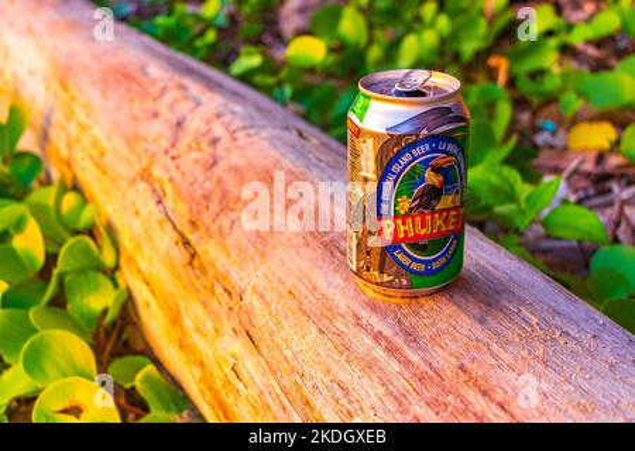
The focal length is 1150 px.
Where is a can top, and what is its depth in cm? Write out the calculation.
Pixel: (409, 85)
Endpoints: (360, 85), (460, 86)
Size in the image = √((460 - 360)² + (86 - 85)²) = 100 px
True size ≈ 5.4 cm
Distance from the camera = focal length × true size / size in the image = 1150 × 5.4 / 100 = 62.1 cm
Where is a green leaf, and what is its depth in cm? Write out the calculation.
Pixel: (75, 403)
Endpoints: (35, 402), (116, 408)
Size in the image = √((116 - 35)² + (408 - 402)²) = 81 px
True size ≈ 4.9 cm
Distance from the camera = focal length × true size / size in the image = 1150 × 4.9 / 81 = 69.6 cm
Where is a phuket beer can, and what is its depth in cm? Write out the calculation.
Pixel: (407, 182)
Endpoints: (404, 295), (409, 69)
Size in the image = √((409 - 404)² + (295 - 69)²) = 226 px
True size ≈ 12.0 cm
Distance from the camera = focal length × true size / size in the image = 1150 × 12.0 / 226 = 61.1 cm
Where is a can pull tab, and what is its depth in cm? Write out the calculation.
Pixel: (412, 83)
Endpoints: (395, 95), (431, 72)
Size in the image = √((431 - 395)² + (95 - 72)²) = 43 px
True size ≈ 2.3 cm
Distance from the camera = focal length × true size / size in the image = 1150 × 2.3 / 43 = 61.5 cm
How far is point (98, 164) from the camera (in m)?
0.894
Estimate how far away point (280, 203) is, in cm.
74.7
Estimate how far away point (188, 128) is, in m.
0.864
